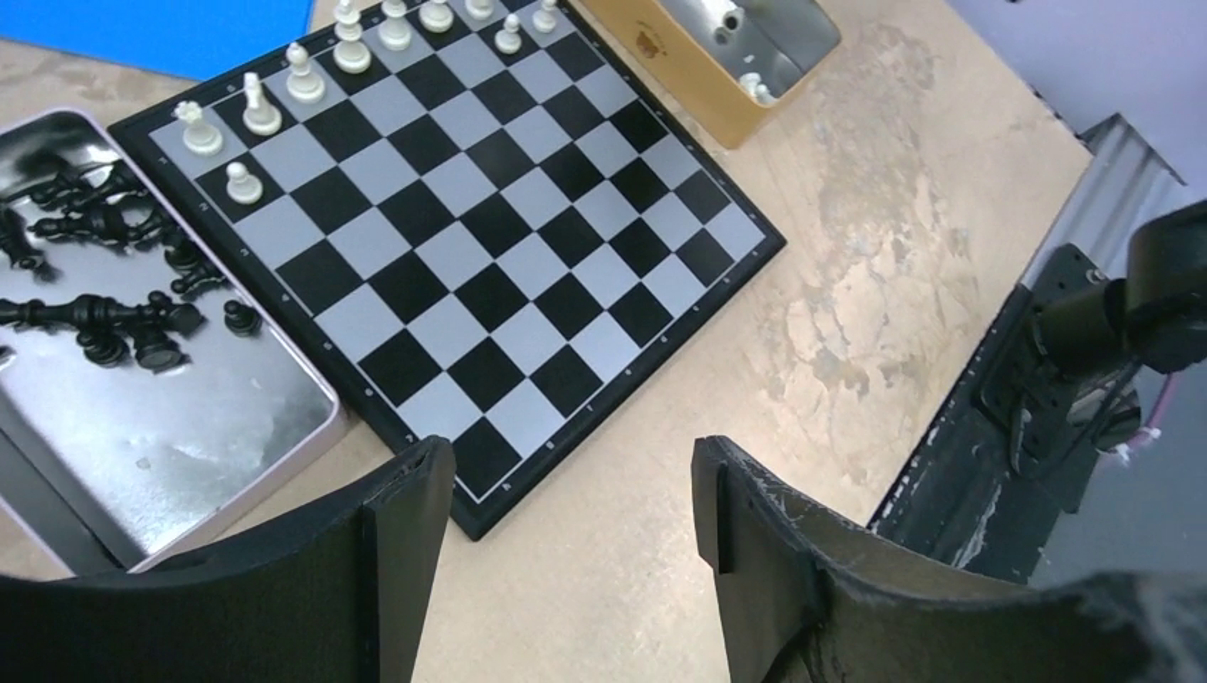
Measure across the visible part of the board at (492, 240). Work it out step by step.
True span ≈ 28.1 cm
Opposite edges: (306, 37), (631, 392)
Span in pixels = √((631 - 306)² + (392 - 37)²) = 481 px
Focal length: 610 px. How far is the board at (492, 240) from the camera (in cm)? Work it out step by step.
Depth = focal length × true span / span in pixels = 610 × 28.1 / 481 = 35.6 cm
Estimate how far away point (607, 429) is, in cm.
36.2
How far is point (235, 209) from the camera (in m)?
0.32
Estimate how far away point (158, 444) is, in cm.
28.9
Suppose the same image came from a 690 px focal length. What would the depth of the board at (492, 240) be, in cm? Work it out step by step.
Depth = focal length × true span / span in pixels = 690 × 28.1 / 481 = 40.3 cm
